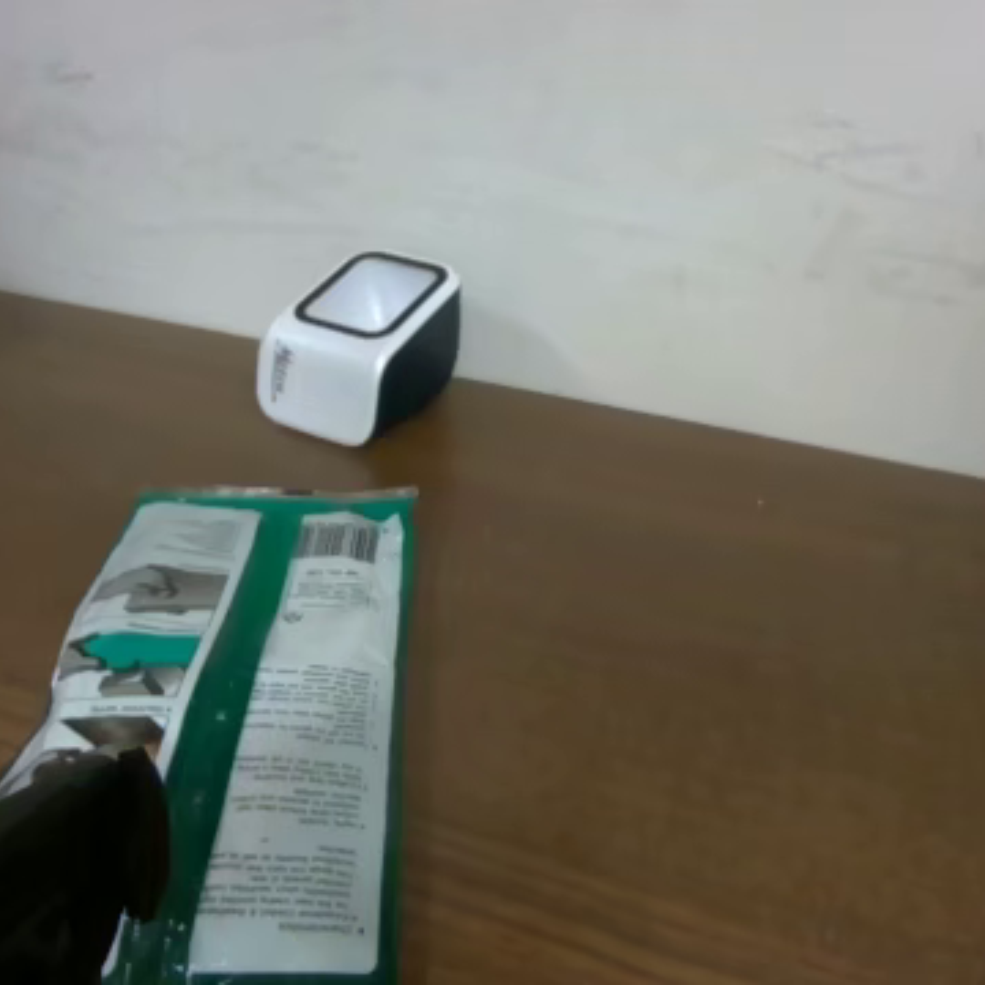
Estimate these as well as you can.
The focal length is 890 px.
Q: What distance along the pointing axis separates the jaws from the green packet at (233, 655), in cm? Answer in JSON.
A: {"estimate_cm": 20.7}
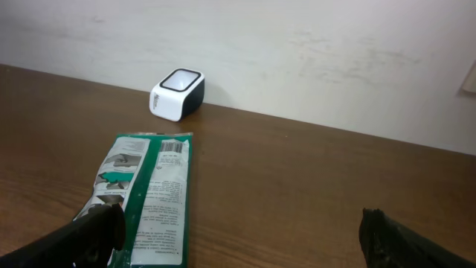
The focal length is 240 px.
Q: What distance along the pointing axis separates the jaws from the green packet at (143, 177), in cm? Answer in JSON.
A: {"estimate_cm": 20.9}
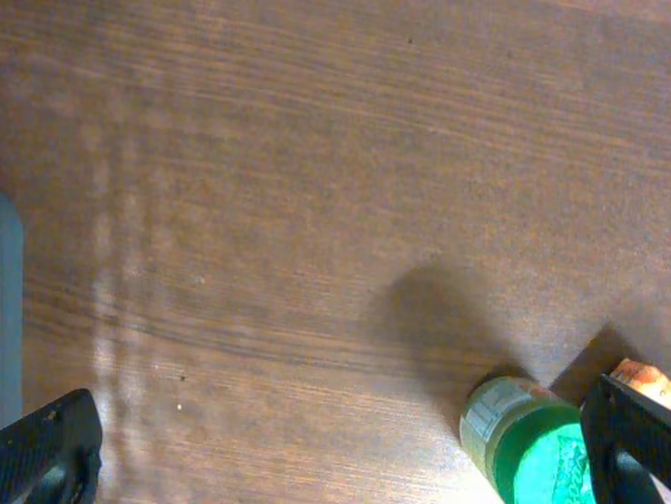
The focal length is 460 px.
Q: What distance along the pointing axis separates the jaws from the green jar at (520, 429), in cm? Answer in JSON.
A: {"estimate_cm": 10.1}
